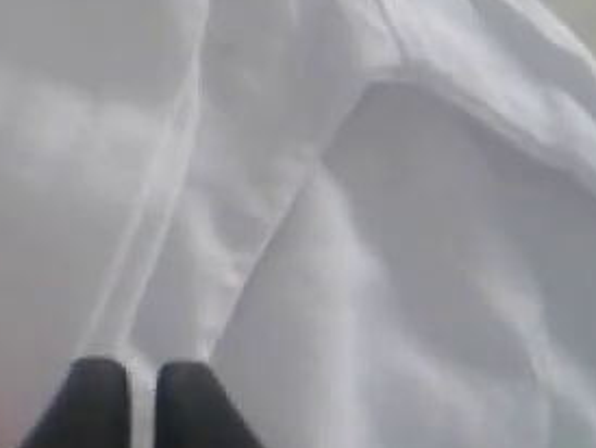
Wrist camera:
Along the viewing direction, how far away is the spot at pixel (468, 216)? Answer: 229 mm
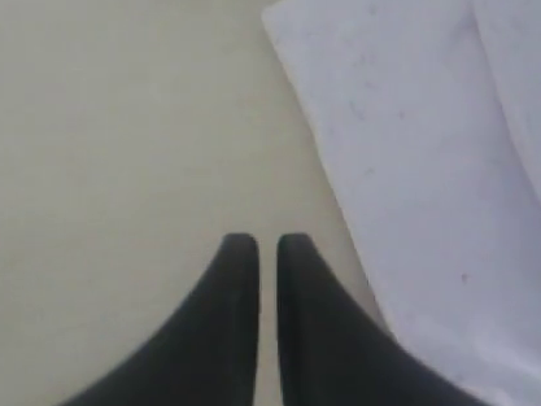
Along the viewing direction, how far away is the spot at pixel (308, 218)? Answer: 291 mm
